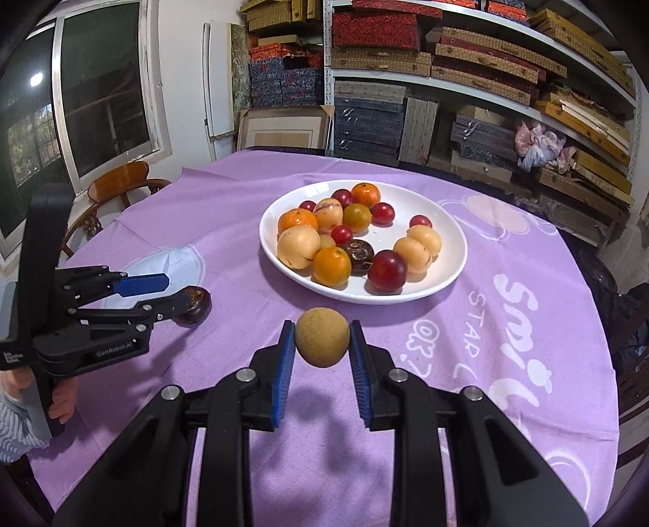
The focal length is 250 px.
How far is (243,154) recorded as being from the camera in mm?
679

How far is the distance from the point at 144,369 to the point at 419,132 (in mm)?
1426

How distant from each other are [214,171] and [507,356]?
2.262 ft

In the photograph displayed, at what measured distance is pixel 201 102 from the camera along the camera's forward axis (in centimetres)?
114.9

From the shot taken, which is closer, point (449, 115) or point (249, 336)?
point (249, 336)

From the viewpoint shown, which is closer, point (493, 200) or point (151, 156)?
point (493, 200)

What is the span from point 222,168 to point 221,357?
0.538 m

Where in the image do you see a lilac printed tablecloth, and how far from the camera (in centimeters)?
(243, 226), 35.6 centimeters

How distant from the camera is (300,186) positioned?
1.440ft

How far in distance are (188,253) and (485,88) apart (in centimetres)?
135.8

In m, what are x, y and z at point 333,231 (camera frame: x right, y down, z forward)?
(0.015, -0.042, 0.293)

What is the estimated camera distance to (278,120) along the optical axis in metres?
1.299

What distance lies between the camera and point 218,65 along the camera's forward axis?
1.080 metres

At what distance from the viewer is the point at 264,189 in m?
0.432

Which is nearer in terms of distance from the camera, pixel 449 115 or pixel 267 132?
pixel 449 115

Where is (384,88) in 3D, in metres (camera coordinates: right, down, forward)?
(0.338, -0.941, 1.045)

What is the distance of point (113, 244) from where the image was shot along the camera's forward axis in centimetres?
34.4

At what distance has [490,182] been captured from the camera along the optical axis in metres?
1.029
